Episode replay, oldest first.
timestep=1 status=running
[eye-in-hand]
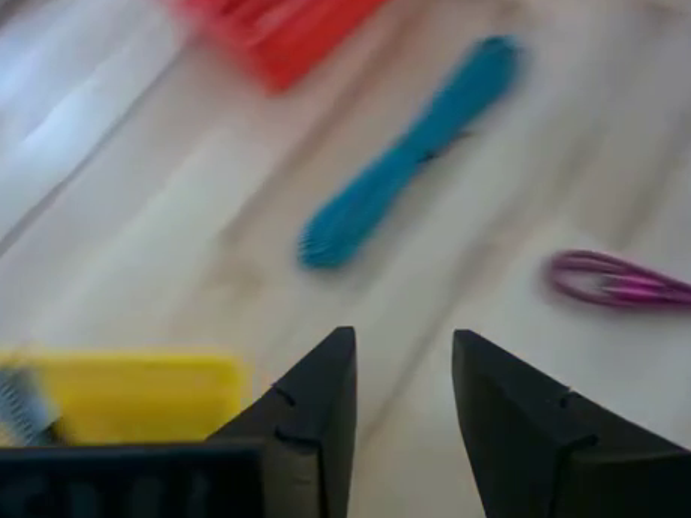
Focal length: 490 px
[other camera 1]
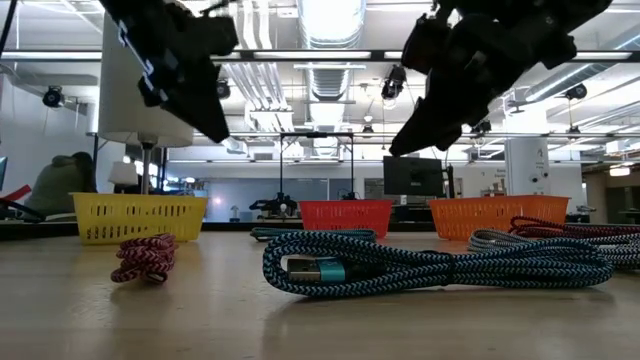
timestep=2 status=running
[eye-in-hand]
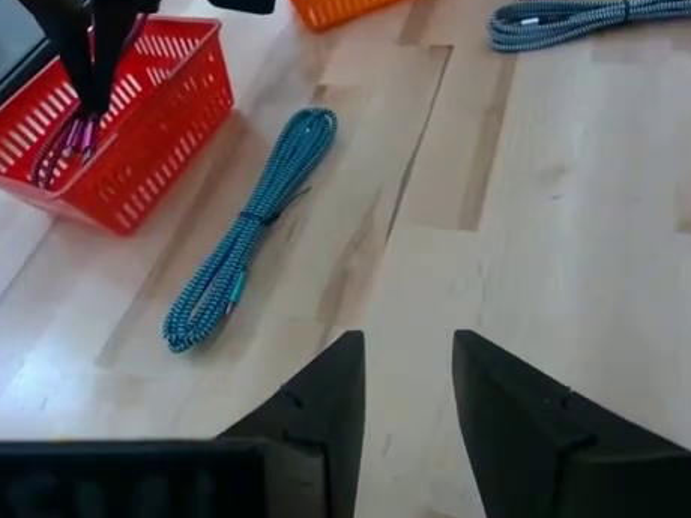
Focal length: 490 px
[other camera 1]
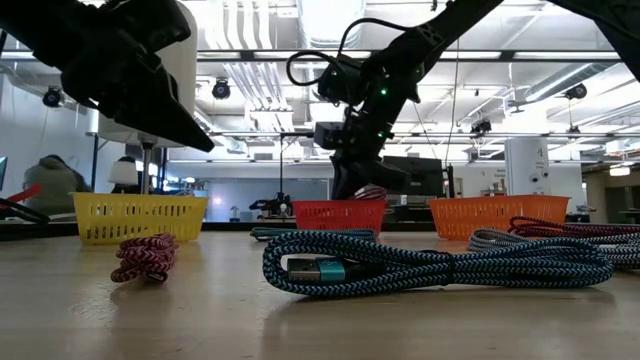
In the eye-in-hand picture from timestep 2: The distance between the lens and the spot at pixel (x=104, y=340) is 26.0cm.
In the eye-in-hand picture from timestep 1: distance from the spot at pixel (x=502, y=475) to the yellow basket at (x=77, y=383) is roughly 16.9cm
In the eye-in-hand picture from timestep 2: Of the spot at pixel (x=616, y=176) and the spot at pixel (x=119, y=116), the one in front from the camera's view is the spot at pixel (x=616, y=176).
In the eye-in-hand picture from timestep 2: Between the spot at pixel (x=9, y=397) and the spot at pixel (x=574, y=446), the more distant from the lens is the spot at pixel (x=9, y=397).
